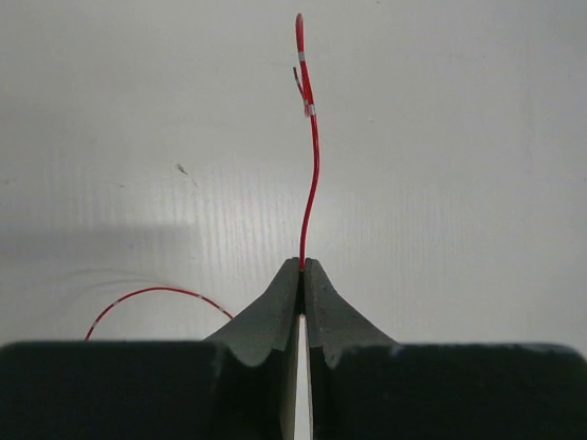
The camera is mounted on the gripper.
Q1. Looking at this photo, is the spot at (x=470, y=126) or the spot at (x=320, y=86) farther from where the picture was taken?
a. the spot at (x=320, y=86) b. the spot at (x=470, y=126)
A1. b.

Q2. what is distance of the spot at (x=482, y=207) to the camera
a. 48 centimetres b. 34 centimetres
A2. b.

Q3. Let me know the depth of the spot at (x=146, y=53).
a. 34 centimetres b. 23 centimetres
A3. b.

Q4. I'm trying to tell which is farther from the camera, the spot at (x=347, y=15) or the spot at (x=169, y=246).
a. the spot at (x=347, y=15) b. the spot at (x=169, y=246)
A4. a.

